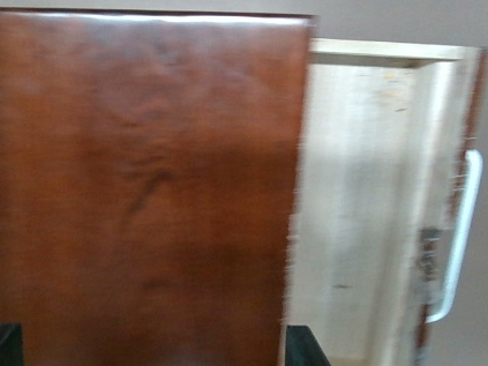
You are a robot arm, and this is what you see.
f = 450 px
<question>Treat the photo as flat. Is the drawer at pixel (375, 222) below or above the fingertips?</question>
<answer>Above.</answer>
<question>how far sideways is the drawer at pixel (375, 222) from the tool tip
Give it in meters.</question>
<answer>0.193 m to the right.</answer>
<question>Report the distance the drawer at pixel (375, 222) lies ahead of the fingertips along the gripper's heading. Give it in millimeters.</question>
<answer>258 mm.</answer>
